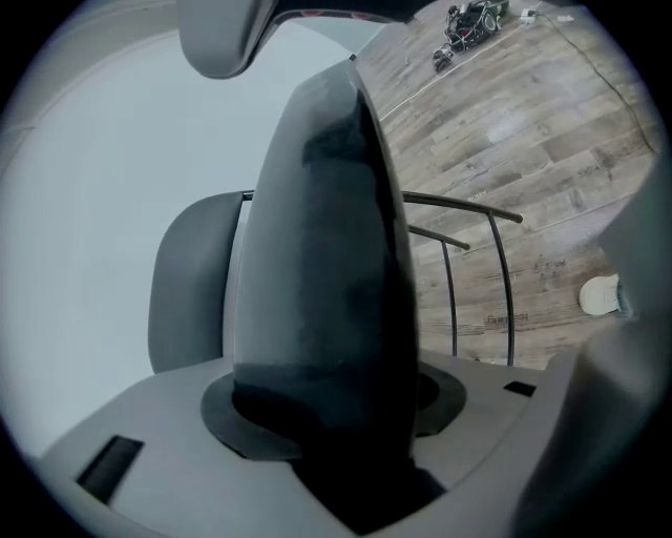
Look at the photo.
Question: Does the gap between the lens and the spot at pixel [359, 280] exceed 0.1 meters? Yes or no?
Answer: no

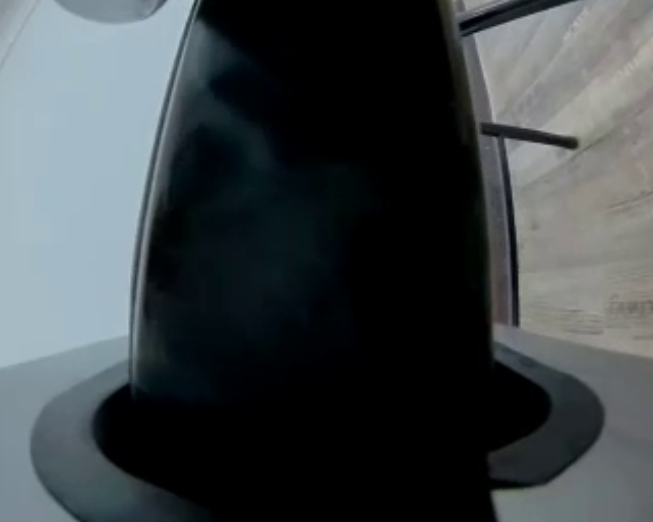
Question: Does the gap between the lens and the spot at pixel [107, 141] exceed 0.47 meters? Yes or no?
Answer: yes

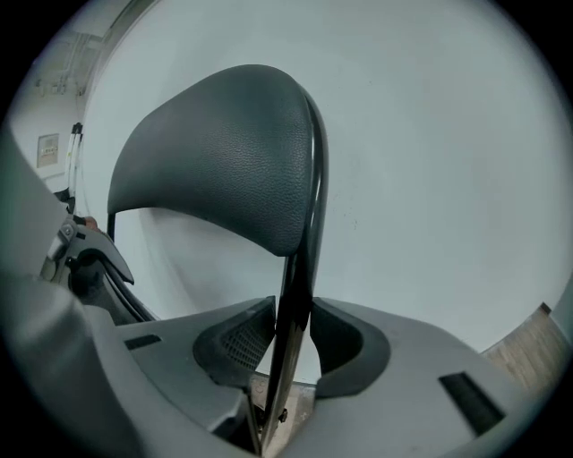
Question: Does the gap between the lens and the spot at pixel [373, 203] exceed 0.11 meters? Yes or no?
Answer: yes

